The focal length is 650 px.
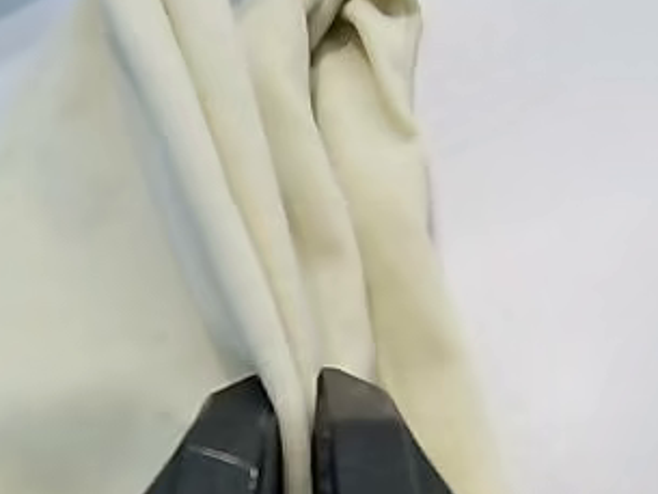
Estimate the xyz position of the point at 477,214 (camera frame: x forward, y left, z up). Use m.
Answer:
(0.154, -0.034, 0.007)

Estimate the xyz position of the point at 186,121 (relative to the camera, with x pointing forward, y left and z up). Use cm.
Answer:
(10.5, 2.2, 1.9)

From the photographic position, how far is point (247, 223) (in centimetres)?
10.5

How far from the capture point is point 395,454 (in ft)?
0.23

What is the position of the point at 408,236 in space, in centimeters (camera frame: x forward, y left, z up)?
(14.4, -1.7, 0.2)

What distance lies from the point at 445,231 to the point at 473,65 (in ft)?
0.18

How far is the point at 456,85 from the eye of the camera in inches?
7.25

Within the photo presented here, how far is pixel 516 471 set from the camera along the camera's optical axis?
0.371 feet

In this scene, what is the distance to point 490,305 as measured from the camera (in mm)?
137

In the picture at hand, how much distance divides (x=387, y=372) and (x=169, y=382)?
43 millimetres

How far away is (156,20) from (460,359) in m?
0.08

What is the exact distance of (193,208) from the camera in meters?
0.10

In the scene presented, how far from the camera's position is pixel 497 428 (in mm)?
118

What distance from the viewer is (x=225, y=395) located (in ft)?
0.26

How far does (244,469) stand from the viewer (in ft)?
0.22
